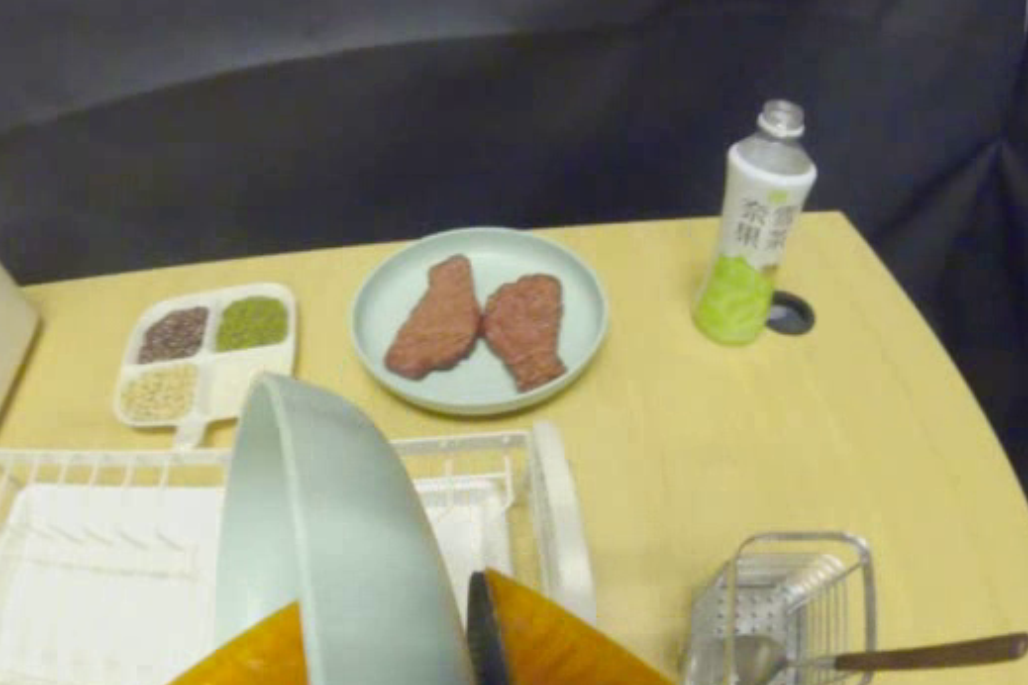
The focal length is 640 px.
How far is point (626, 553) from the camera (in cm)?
35.0
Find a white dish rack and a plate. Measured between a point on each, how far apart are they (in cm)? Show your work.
White dish rack: pixel (58, 626), depth: about 33.0 cm
Plate: pixel (472, 389), depth: about 46.5 cm
Difference across the image: about 33.2 cm
Depth difference = 46.5 - 33.0 = 13.5 cm
Total distance = sqrt(difference across the image^2 + depth difference^2) = sqrt(33.2^2 + 13.5^2) = 35.8 cm
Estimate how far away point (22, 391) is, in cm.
52.5
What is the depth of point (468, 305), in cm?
51.9
